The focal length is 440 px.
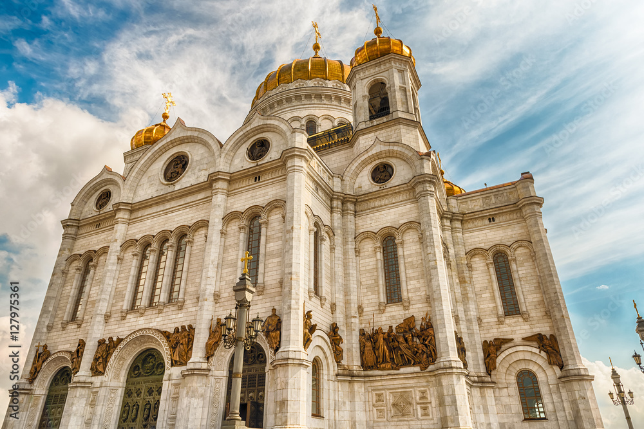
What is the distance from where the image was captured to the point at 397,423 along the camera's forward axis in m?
16.4

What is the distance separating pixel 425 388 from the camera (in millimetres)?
16438

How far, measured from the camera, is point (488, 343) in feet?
64.3

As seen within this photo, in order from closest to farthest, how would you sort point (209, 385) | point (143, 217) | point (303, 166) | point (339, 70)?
point (209, 385) < point (303, 166) < point (143, 217) < point (339, 70)

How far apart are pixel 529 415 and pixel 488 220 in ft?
30.0

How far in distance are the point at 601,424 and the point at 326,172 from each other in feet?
50.0

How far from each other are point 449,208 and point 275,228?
10201mm

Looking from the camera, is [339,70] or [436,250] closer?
[436,250]

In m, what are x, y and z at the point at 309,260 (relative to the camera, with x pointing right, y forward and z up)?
(-0.50, 17.67, -1.83)

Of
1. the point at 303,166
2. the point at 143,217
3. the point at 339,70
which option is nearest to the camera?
the point at 303,166

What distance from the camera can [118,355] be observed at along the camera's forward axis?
18375 mm

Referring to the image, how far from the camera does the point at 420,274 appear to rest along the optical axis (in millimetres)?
18828

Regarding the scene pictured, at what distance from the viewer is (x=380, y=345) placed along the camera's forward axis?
700 inches

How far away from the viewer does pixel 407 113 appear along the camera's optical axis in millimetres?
24078

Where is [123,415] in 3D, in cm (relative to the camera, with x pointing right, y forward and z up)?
(-793, 1769, -804)

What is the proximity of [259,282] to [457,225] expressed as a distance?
11.2 metres

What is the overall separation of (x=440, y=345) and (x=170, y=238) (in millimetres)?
12728

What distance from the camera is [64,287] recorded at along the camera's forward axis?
74.7 ft

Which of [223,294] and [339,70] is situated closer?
[223,294]

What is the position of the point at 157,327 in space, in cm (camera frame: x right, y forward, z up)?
(-680, 1825, -468)

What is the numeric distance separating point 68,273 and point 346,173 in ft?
50.7

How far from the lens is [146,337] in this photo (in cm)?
1833
